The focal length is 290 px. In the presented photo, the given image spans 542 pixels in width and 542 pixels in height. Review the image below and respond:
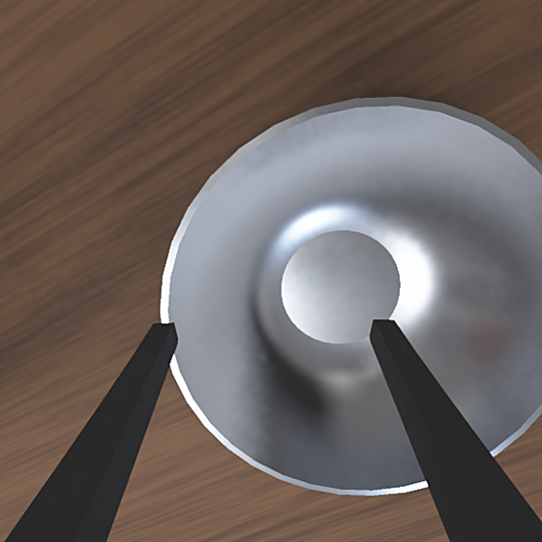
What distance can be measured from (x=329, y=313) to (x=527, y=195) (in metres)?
0.109

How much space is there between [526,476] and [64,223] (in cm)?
35.9

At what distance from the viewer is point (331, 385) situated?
7.01 inches

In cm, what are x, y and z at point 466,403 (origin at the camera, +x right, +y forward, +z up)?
(10.1, 14.8, -6.8)

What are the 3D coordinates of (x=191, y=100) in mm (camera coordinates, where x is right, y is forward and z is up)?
(-45, 162, 96)

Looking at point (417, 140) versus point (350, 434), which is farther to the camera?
point (350, 434)

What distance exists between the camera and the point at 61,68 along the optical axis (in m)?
0.161

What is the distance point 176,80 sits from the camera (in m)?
0.160

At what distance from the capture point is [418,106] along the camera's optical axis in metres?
0.102

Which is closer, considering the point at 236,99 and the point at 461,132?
the point at 461,132

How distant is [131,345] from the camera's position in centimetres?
19.7

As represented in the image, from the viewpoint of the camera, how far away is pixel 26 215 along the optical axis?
0.181m

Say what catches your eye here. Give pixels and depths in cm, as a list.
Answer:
- bowl [349,258]: 17.2 cm

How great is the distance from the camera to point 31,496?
0.231 meters

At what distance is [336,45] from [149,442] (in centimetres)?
28.5

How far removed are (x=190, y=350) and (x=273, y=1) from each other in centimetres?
18.4

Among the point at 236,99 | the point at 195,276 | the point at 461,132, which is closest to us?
the point at 461,132

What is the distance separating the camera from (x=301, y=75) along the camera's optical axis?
0.512 feet
